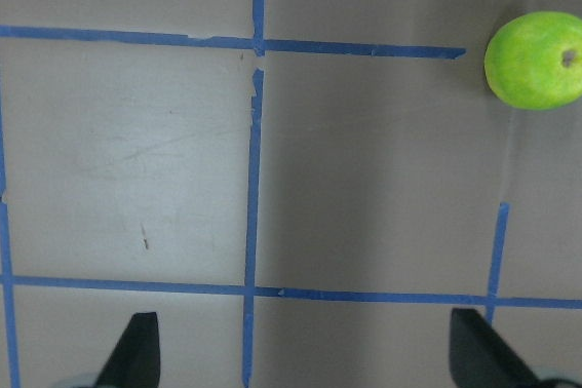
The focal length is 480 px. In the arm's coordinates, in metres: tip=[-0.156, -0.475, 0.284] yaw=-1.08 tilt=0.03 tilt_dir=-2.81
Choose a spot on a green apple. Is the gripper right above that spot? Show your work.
Green apple: at (539, 54)
Going straight down, the gripper lands at: (281, 166)
Gap right in the image ≈ 0.198 m
Gap up in the image ≈ 0.096 m
Image right, in the arm's axes = (cos(yaw), sin(yaw)) = (cos(-1.08), sin(-1.08)) = (0.471, -0.882)
Image up, in the arm's axes = (-sin(yaw), cos(yaw)) = (0.882, 0.471)
Move = gap right × image right + gap up × image up = 0.198 × (0.471, -0.882) + 0.096 × (0.882, 0.471) = (0.178, -0.129) m
Goal = tip + move = (-0.156, -0.475) + (0.178, -0.129) = (0.022, -0.604) m
Distance to move = √(0.178² + (-0.129)²) = 0.220 m
Lined up (within 0.02 m)? 0.220 ≥ 0.02, so no
